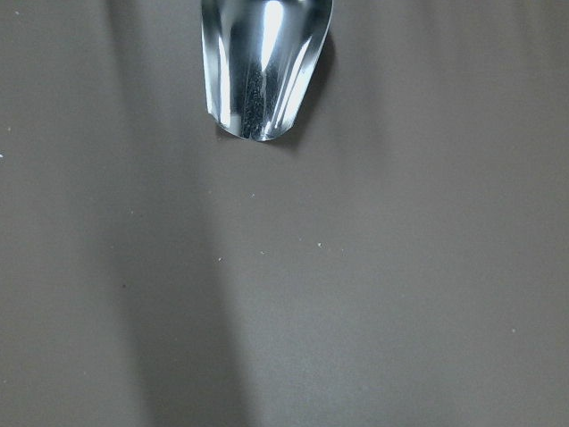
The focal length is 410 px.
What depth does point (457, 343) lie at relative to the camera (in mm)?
350

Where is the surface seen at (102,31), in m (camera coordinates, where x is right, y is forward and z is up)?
(-0.150, 0.340, 0.150)

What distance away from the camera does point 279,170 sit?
1.130 feet

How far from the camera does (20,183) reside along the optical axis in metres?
0.345

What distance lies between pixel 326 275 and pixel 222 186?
0.115 m

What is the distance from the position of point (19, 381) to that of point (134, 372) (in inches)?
3.91

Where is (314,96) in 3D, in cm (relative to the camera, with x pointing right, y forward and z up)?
(2.5, 34.2, 9.7)

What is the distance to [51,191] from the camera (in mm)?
345

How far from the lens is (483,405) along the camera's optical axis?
352mm

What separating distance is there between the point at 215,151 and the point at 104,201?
0.336ft

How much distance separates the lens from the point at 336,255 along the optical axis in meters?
0.347

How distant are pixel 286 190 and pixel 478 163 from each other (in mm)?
162

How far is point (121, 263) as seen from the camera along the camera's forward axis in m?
0.348

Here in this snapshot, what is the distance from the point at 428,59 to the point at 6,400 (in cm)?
45.8

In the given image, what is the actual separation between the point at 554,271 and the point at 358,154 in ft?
0.631

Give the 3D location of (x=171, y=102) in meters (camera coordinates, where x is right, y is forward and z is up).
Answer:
(-0.094, 0.342, 0.092)

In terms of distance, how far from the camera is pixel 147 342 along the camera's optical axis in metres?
0.350

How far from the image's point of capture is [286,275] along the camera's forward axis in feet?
1.141
